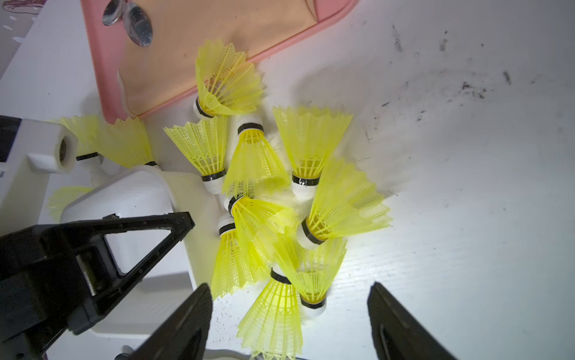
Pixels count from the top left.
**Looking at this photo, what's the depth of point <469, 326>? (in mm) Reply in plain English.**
The range from the camera to point <469, 326> is 160 millimeters.

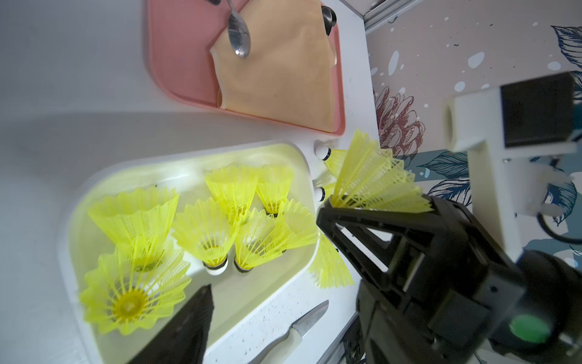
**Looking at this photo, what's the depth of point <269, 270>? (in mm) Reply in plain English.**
The range from the camera to point <269, 270> is 267 millimeters.

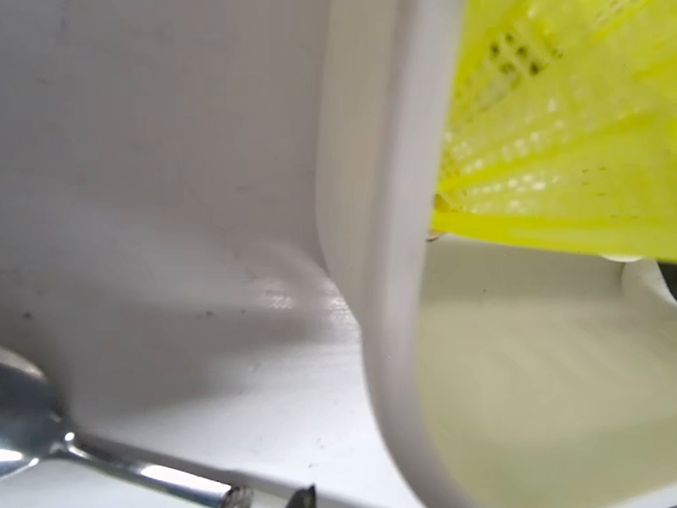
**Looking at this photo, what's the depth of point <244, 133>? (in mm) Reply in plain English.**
The range from the camera to point <244, 133> is 99 millimeters.

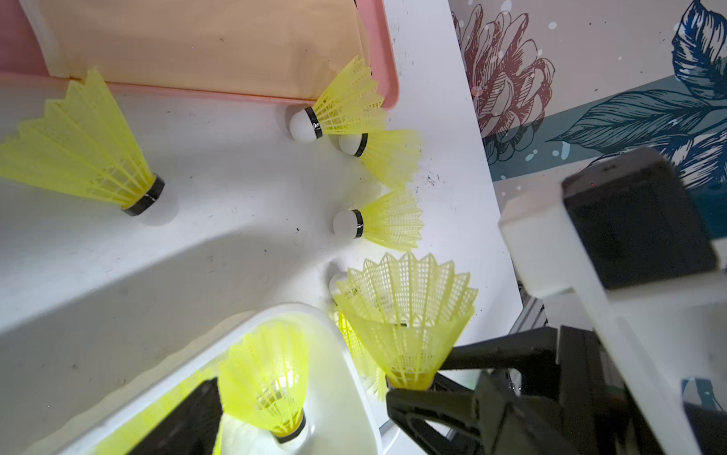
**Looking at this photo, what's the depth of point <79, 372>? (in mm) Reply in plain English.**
The range from the camera to point <79, 372> is 157 millimeters.

